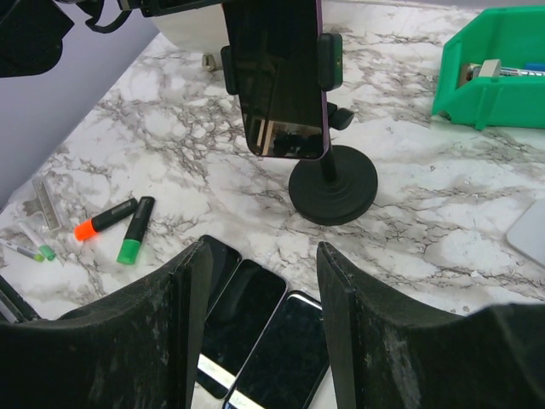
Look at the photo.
Question: Which object is farther from the gripper's fingertips in 3D space, the pale grey plastic stand located at (526, 233) or the dark phone located at (273, 34)?
Answer: The pale grey plastic stand.

Question: In relation to the pale grey plastic stand located at (526, 233), is the black phone stand located at (334, 187) right or left in the image?
Answer: Left.

Question: To drag the black phone stand located at (334, 187) across to the dark phone located at (273, 34), does it go up or down in the image?
Answer: Up.

Question: Relative to the dark phone located at (273, 34), is the black phone stand located at (334, 187) farther from or closer to the camera?
Answer: Farther.

